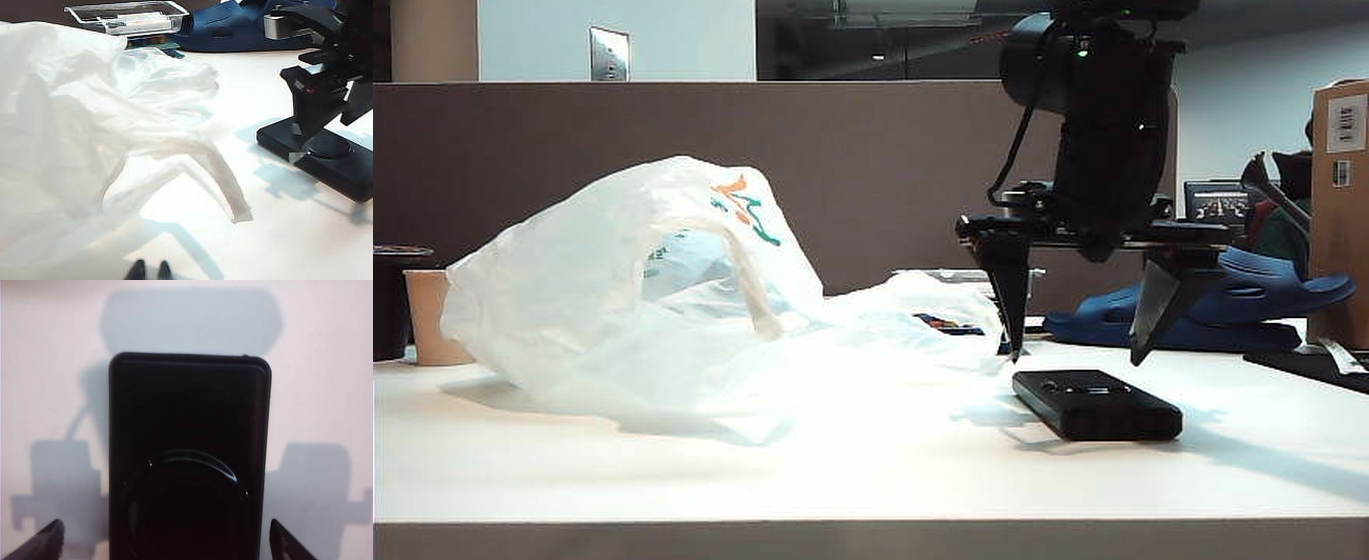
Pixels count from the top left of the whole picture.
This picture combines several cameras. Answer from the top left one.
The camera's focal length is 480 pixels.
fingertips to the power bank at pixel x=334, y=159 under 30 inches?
Yes
